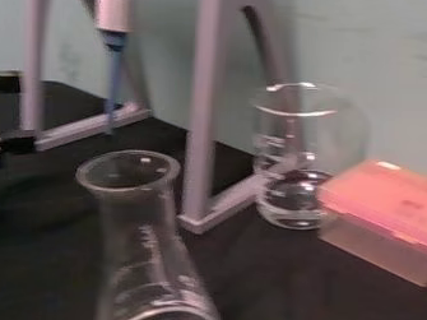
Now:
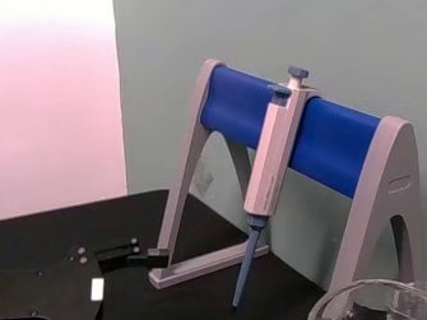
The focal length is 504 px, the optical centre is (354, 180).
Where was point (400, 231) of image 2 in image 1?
[257, 28]
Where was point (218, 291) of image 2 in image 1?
[97, 148]
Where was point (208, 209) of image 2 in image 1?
[80, 92]
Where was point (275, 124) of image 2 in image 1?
out of view
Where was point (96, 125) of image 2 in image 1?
out of view
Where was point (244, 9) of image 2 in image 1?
out of view
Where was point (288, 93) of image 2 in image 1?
out of view
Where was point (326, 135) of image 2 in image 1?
out of view
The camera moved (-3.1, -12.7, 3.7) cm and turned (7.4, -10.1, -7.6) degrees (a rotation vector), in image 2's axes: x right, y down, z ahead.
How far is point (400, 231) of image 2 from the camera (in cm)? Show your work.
Match in image 1: (257, 28)
Lens distortion: small
With the camera's turn undone = (257, 28) rotated by (-7.4, 10.1, 7.6) degrees = (364, 93)
Disparity in y = 93 - 231 = -138 px
Pixels from centre = 93 - 180 = -87 px
Depth = (focal length × move down - pixels from centre × move ahead) / disparity = (504 × (-12.7) - (-87) × 3.7) / (-138) = (-6400.8 - (-321.9)) / (-138) = -6078.9 / (-138) = 44.0 cm
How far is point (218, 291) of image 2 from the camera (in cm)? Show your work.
Match in image 1: (97, 148)
Lens distortion: small
With the camera's turn undone = (97, 148) rotated by (-7.4, 10.1, 7.6) degrees = (203, 187)
Disparity in y = 187 - 291 = -104 px
Pixels from centre = 187 - 180 = 7 px
Depth = (focal length × move down - pixels from centre × move ahead) / disparity = (504 × (-12.7) - 7 × 3.7) / (-104) = (-6400.8 - 25.9) / (-104) = -6426.7 / (-104) = 61.8 cm
